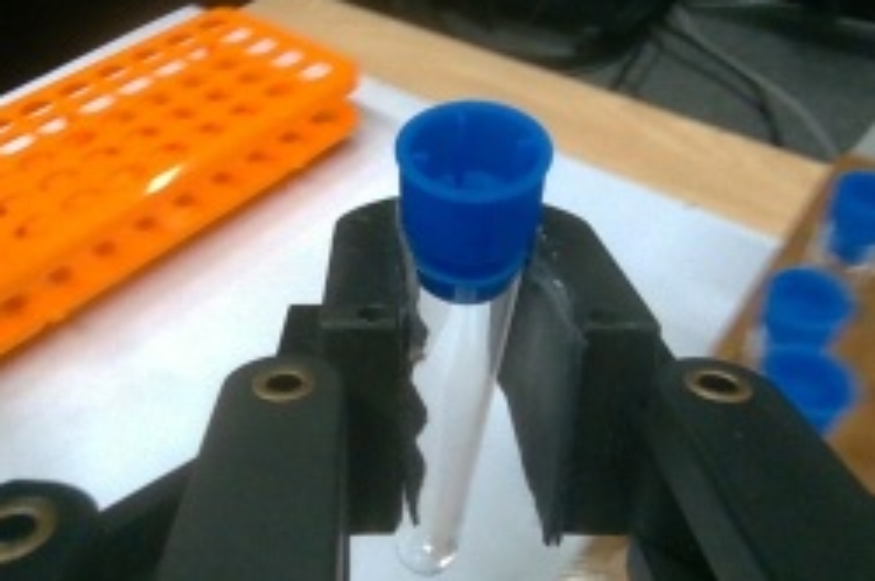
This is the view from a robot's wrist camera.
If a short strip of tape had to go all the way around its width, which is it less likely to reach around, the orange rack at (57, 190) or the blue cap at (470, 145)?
the orange rack
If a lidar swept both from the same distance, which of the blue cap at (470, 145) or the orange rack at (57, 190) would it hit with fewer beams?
the blue cap
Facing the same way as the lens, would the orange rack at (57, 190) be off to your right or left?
left
